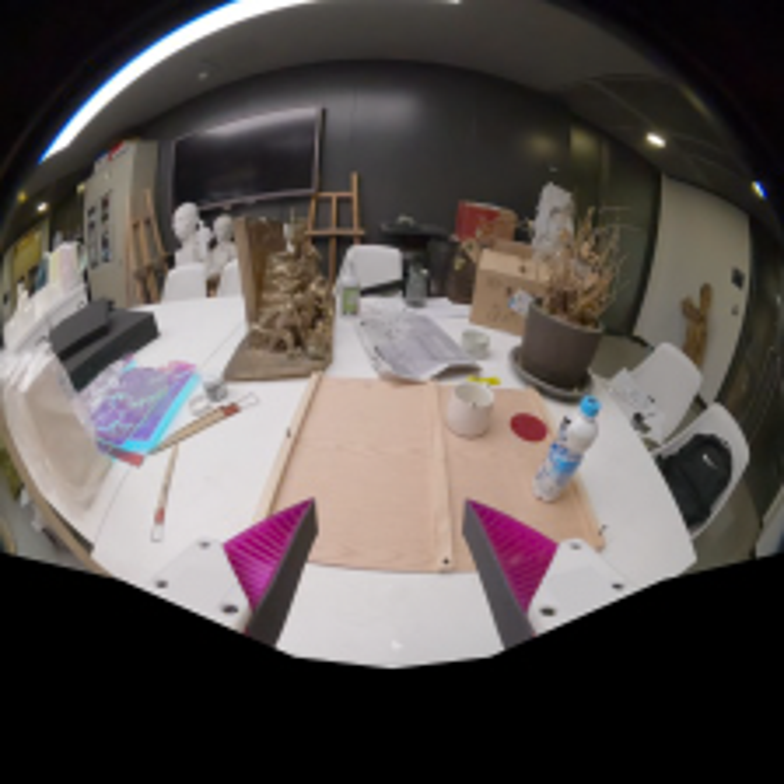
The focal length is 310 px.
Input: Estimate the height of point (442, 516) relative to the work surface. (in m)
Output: About 0.017m
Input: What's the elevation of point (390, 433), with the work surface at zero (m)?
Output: About 0.000m
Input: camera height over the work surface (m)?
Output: About 0.419m
